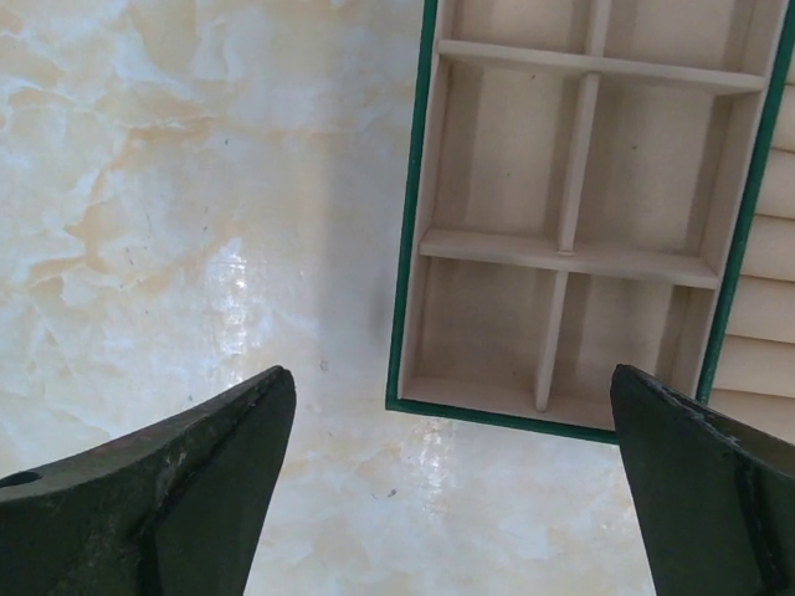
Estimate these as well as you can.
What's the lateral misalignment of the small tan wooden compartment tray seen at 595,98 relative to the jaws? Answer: 4.0 cm right
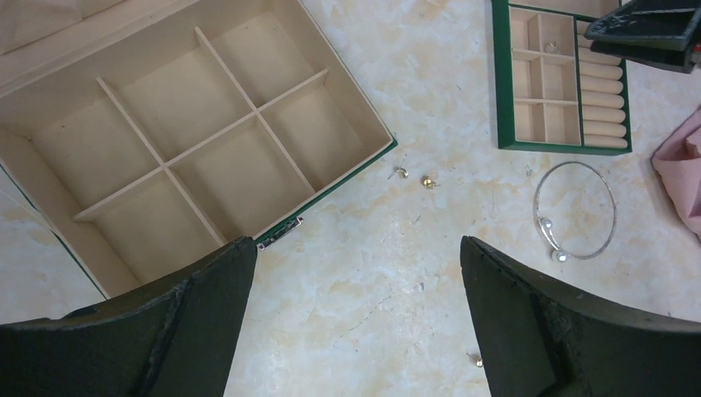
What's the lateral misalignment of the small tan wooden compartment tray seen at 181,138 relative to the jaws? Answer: 14.5 cm left
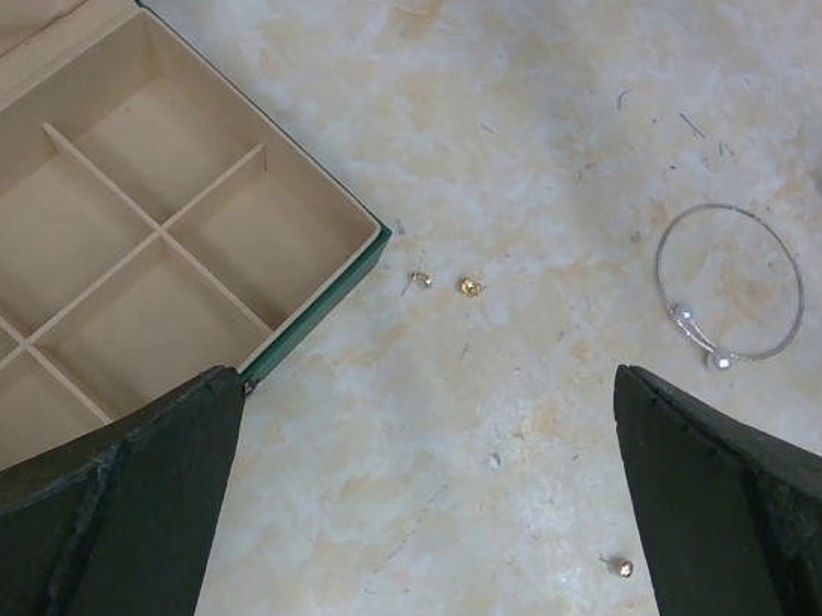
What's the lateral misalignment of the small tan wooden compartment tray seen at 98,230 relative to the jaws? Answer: 17.4 cm left
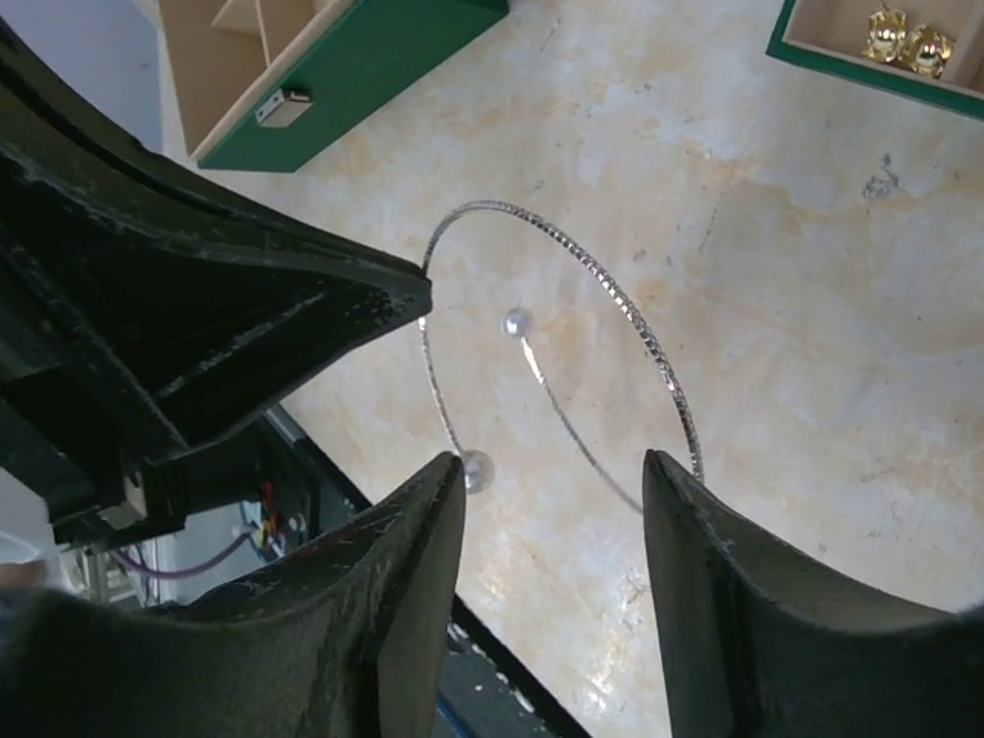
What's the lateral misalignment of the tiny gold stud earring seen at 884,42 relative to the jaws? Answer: 8.5 cm right
